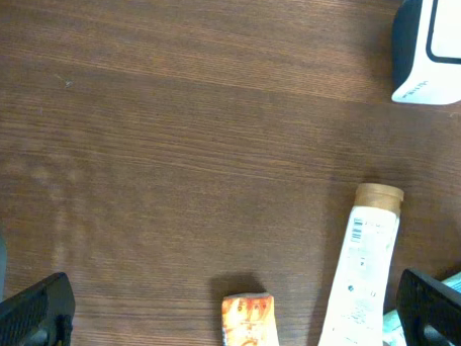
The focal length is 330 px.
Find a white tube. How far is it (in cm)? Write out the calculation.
Pixel: (352, 330)
Opposite edges: (337, 268), (387, 274)
Apparent size = sqrt((387 - 337)**2 + (274 - 268)**2) = 50 px
Physical size ~ 5.0 cm
Depth = focal length * physical size / apparent size = 330 * 5.0 / 50 = 33.0 cm
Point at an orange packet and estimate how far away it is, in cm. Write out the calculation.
Pixel: (251, 339)
Opposite edges: (222, 325), (275, 323)
Apparent size = sqrt((275 - 222)**2 + (325 - 323)**2) = 53 px
Physical size ~ 5.3 cm
Depth = focal length * physical size / apparent size = 330 * 5.3 / 53 = 33.0 cm
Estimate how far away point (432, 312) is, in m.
0.079
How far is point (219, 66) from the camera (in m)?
0.390
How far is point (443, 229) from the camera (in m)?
0.390
